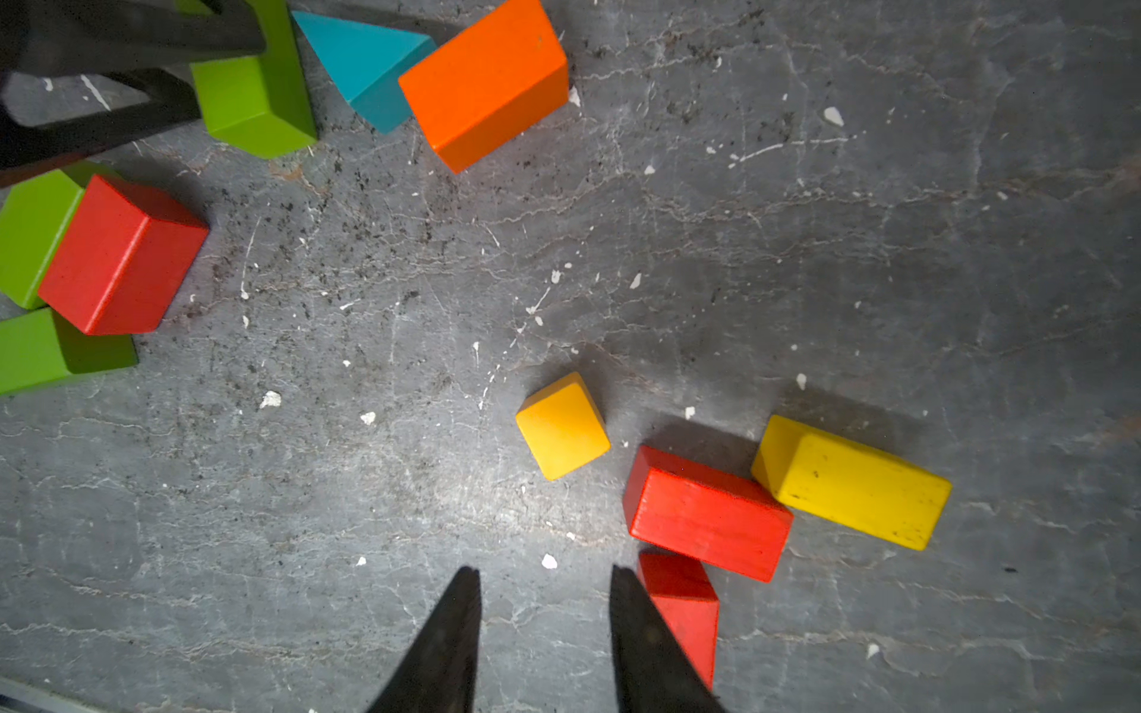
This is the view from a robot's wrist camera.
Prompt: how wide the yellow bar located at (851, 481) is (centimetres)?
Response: 3

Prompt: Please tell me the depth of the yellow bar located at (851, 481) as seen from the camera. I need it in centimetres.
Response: 16

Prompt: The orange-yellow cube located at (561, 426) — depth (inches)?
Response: 6

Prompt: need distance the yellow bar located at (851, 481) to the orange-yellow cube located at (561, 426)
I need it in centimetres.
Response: 11

